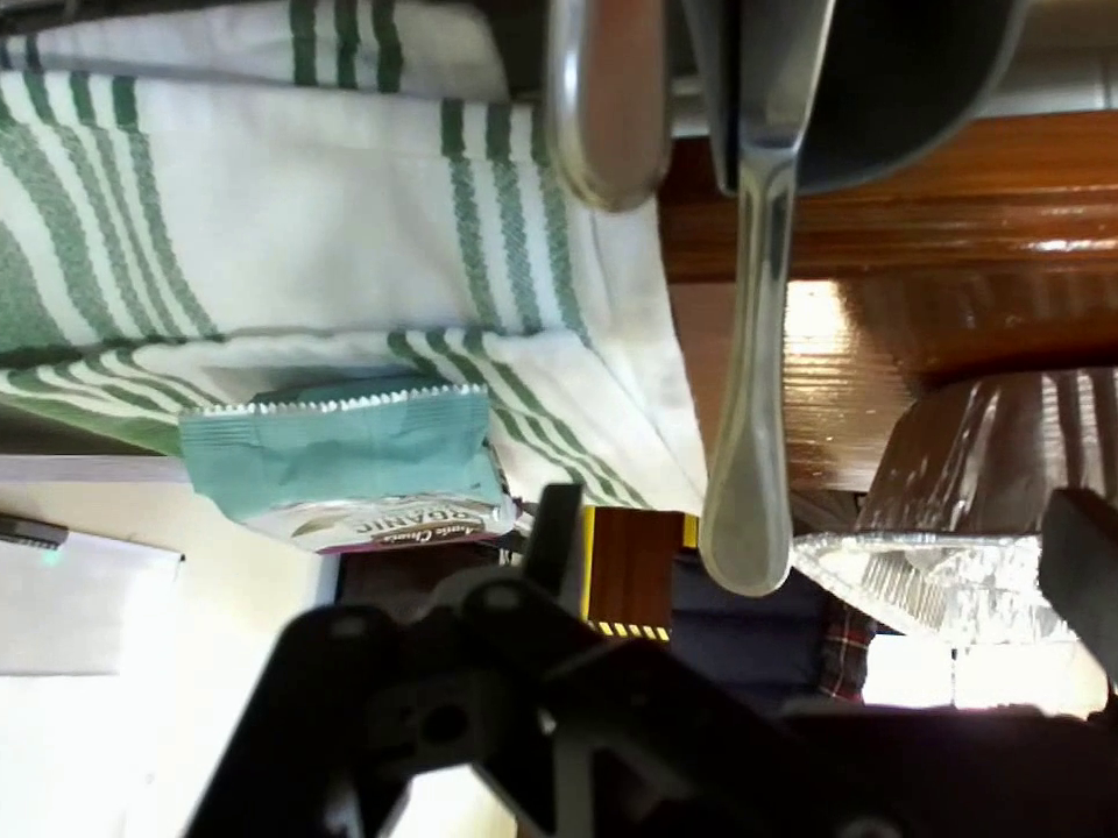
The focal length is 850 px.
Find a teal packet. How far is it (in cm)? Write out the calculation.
Position in the image: (351, 454)
Endpoints: (191, 481), (494, 453)
Apparent size = sqrt((494 - 191)^2 + (481 - 453)^2) = 304 px
Actual size: about 8.9 cm
Distance from the camera = focal length * actual size / apparent size = 850 * 8.9 / 304 = 24.9 cm
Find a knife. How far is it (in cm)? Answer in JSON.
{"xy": [759, 349], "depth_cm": 16.7}
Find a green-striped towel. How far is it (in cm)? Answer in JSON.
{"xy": [327, 199], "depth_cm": 23.1}
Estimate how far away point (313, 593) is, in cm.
362.7
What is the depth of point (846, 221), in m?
0.223
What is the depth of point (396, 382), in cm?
26.4
